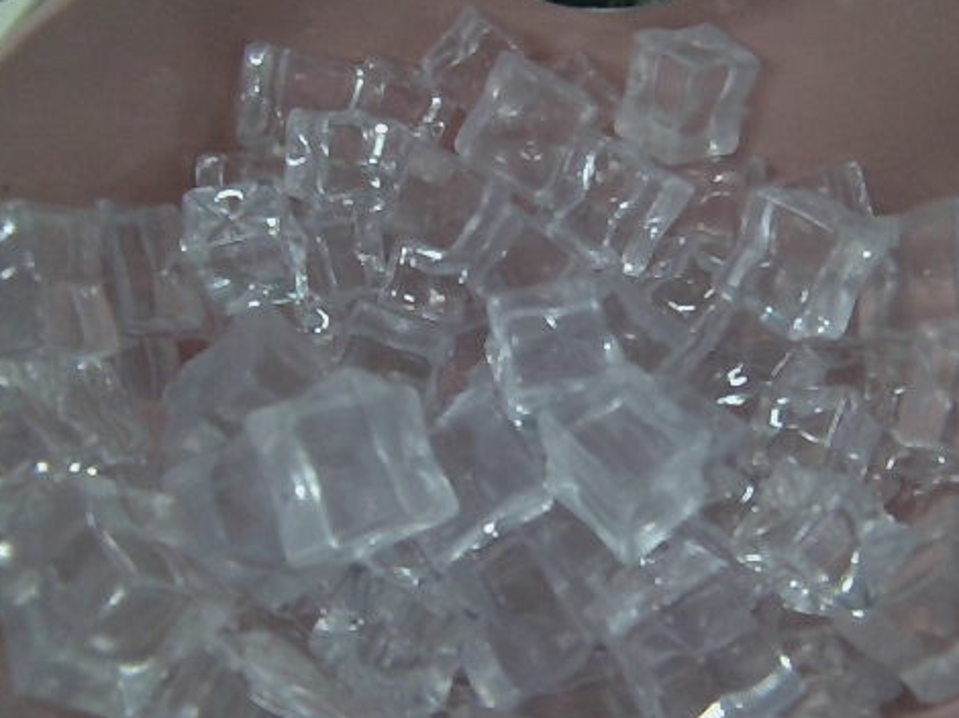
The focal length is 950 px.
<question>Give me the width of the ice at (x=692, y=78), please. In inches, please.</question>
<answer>1.1 in</answer>
